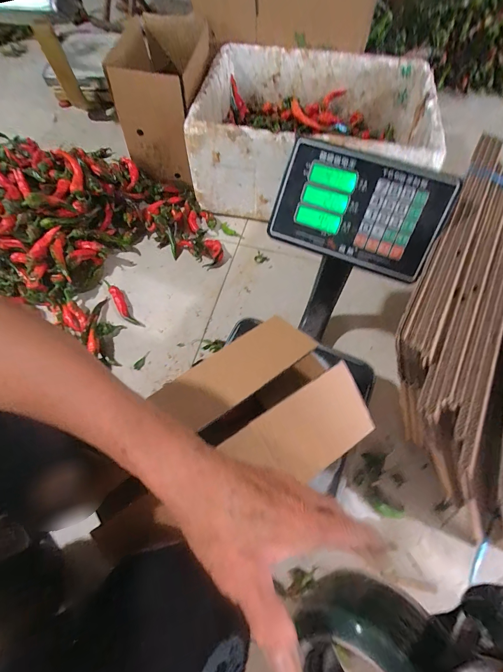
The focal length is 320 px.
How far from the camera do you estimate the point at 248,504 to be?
0.192 meters

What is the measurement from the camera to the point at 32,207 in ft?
2.422

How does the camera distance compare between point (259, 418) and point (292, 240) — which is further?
point (292, 240)

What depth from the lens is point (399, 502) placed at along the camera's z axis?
585 mm

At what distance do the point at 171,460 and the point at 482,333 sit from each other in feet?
1.298

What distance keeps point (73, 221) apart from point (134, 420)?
78.8 centimetres

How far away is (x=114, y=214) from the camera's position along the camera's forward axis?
0.853m

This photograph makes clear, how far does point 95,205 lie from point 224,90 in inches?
19.83

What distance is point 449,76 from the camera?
1180 millimetres

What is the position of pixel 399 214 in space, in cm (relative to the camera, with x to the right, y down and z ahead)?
(20.6, -16.8, 44.1)

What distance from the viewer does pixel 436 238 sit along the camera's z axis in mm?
431

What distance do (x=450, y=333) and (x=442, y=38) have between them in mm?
1433

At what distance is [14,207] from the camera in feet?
2.414

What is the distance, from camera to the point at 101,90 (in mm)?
1005

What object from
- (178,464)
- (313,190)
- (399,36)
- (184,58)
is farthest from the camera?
(399,36)

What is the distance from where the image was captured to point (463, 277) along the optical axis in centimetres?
41.2

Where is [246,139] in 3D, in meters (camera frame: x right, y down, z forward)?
(-0.012, -0.439, 0.710)

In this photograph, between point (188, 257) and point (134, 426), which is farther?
point (188, 257)

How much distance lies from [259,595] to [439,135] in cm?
86.9

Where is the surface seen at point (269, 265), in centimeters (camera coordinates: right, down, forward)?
(4.8, -18.8, 84.5)

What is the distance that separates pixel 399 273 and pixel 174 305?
0.538m

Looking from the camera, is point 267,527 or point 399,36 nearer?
point 267,527

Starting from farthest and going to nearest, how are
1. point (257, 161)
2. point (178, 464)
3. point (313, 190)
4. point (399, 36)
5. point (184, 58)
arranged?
1. point (399, 36)
2. point (184, 58)
3. point (257, 161)
4. point (313, 190)
5. point (178, 464)
